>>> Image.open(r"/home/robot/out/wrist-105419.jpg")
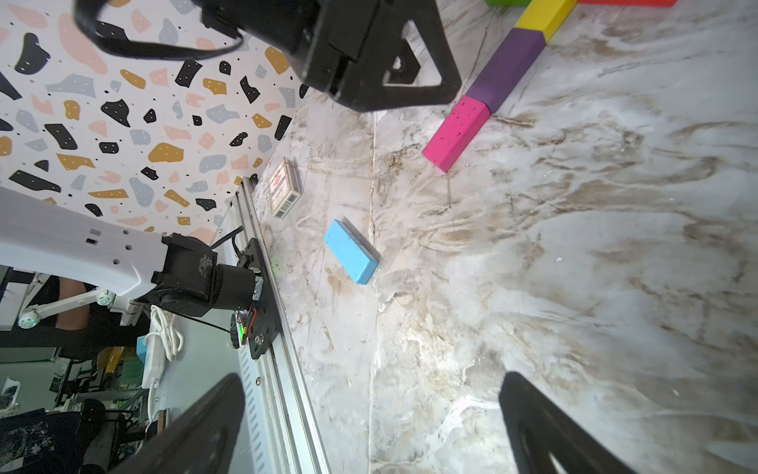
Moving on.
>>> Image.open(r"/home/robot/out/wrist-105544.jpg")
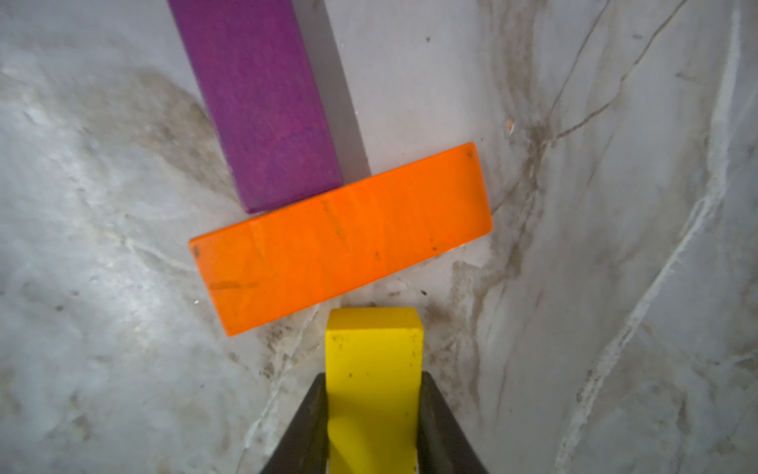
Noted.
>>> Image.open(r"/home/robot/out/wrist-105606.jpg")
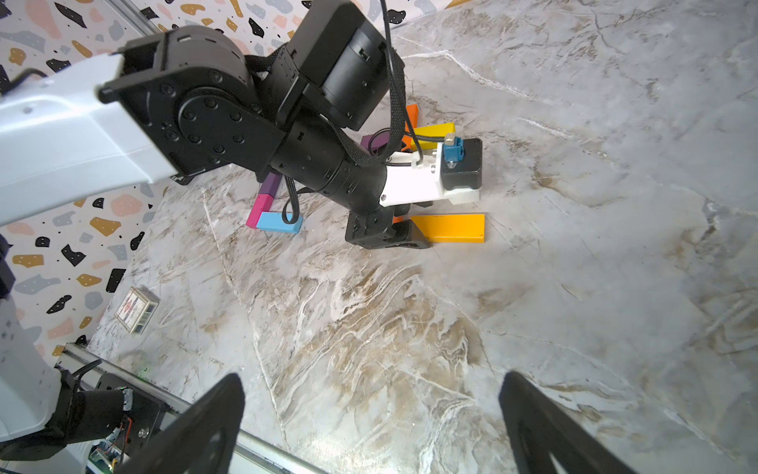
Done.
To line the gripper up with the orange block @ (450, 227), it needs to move nine centimetres right.
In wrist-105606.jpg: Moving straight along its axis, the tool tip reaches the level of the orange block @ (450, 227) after twenty-three centimetres.
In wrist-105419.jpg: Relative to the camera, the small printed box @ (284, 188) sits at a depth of forty-three centimetres.
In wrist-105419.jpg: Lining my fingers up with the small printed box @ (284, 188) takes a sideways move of fifteen centimetres left.
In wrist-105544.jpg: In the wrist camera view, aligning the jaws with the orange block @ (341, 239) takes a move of one centimetre left and five centimetres up.
